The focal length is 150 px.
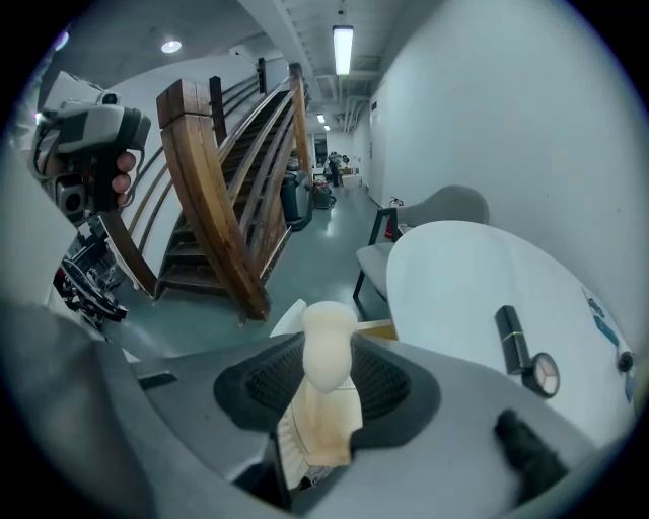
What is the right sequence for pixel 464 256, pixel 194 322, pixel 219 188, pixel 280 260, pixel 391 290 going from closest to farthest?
pixel 391 290
pixel 464 256
pixel 219 188
pixel 194 322
pixel 280 260

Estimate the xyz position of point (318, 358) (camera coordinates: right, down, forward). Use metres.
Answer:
(-0.007, 0.067, 0.093)

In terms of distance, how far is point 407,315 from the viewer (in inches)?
5.71

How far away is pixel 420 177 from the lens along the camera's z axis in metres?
1.130

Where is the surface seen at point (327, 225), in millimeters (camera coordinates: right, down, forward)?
(-25, -481, 2145)

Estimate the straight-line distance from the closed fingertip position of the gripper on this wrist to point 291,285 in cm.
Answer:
119.2

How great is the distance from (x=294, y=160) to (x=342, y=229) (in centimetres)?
149.0

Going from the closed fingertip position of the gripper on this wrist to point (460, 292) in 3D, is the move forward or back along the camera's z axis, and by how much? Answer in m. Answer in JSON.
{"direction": "forward", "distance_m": 0.052}

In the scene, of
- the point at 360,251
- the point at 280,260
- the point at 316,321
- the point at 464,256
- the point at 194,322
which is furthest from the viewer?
the point at 280,260

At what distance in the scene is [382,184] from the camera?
2.262 metres

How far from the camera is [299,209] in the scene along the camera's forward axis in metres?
1.917

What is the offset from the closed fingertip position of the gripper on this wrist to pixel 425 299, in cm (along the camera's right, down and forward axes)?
(12.0, -0.6, 5.2)

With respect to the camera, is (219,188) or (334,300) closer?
(219,188)

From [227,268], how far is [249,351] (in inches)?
30.31

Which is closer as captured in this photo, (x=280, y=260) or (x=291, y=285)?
(x=291, y=285)

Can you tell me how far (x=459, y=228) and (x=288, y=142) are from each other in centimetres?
219.5

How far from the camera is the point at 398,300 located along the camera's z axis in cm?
16.2

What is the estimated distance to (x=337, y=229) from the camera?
2038 mm

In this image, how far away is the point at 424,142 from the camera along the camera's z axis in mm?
950

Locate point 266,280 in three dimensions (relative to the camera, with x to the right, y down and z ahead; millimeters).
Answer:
(-549, 185, 1280)

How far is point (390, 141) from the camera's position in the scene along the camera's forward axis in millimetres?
1653

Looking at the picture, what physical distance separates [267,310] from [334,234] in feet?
4.104

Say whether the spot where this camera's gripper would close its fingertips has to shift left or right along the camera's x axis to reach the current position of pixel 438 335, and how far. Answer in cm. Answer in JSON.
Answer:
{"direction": "right", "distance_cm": 11.5}

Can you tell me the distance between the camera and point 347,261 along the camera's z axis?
148.2 cm

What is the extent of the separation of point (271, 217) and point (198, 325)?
1124mm

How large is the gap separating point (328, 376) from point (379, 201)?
2.811 meters

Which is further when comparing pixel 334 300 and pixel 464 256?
pixel 334 300
